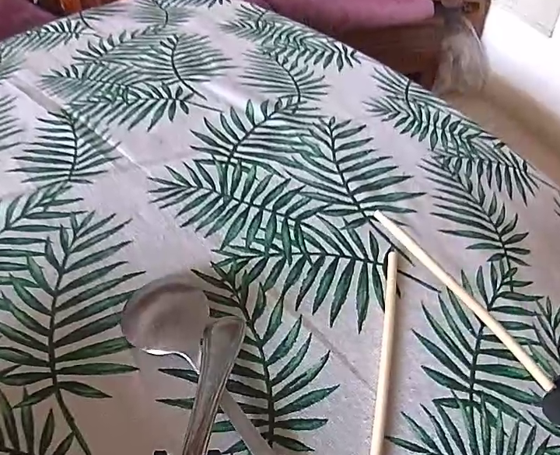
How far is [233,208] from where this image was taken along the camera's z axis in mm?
291

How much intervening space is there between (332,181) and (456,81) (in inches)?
58.29

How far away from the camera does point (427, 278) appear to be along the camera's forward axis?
0.273 m

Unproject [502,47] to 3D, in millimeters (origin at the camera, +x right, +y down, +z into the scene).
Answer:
(843, -708, 1573)

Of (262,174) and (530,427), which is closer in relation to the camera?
(530,427)

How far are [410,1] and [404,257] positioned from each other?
0.957m

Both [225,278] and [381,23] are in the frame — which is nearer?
[225,278]

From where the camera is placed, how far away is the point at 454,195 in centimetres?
33.3

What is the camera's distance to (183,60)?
433 mm

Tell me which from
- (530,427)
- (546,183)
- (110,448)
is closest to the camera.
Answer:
(110,448)

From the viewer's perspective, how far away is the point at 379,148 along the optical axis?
359mm

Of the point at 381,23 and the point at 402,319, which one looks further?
the point at 381,23

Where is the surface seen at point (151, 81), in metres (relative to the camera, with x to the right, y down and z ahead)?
(-0.106, -0.133, 0.399)

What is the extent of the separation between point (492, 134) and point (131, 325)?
36.4 cm

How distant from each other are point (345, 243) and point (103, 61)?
30.1 cm

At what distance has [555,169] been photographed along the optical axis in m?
1.442

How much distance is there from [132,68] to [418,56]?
3.014 ft

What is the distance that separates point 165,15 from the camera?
517mm

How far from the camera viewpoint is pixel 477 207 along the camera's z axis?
0.329 meters

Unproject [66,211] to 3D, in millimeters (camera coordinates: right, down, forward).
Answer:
(-129, -14, 274)

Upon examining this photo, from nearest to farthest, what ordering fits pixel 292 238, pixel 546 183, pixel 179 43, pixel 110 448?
pixel 110 448 < pixel 292 238 < pixel 546 183 < pixel 179 43

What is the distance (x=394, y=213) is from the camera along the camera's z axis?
1.013 ft

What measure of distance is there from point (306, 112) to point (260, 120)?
0.042 m
